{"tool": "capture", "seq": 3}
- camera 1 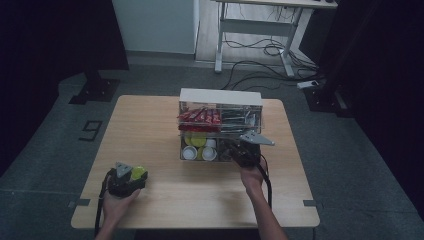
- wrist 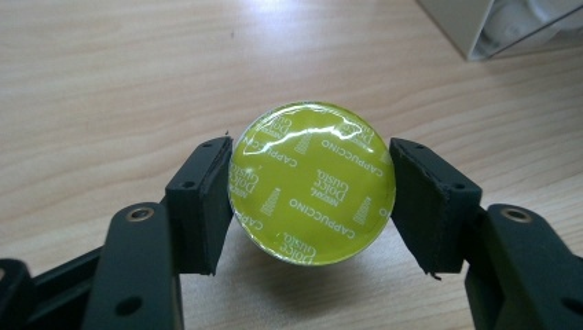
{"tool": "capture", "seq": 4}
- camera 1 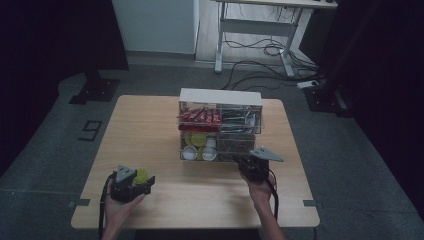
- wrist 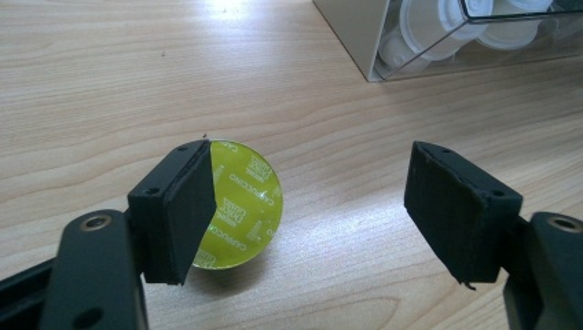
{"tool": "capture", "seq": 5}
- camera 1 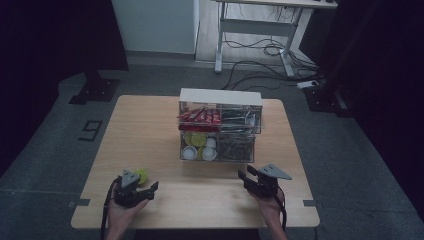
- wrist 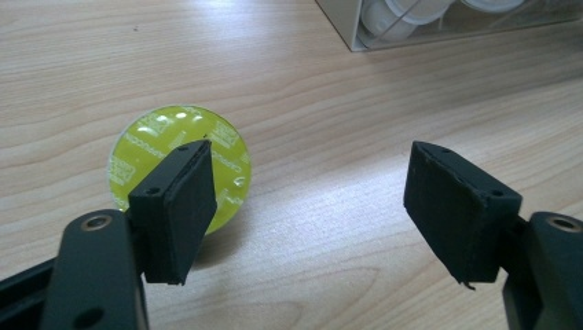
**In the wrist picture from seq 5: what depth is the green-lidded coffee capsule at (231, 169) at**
Looking through the camera, the green-lidded coffee capsule at (231, 169) is about 122 mm away.

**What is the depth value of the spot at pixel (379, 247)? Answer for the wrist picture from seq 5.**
The camera sees the spot at pixel (379, 247) at a depth of 145 mm.

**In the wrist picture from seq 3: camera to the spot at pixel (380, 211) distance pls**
Looking through the camera, the spot at pixel (380, 211) is about 86 mm away.

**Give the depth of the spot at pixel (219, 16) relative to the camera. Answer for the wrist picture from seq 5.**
Measured from the camera, the spot at pixel (219, 16) is 231 mm away.

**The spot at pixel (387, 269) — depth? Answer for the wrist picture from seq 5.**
Seen from the camera, the spot at pixel (387, 269) lies at a depth of 140 mm.

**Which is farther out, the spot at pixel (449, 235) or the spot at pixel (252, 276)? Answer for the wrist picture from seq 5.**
Of the spot at pixel (449, 235) and the spot at pixel (252, 276), the more remote from the camera is the spot at pixel (252, 276).

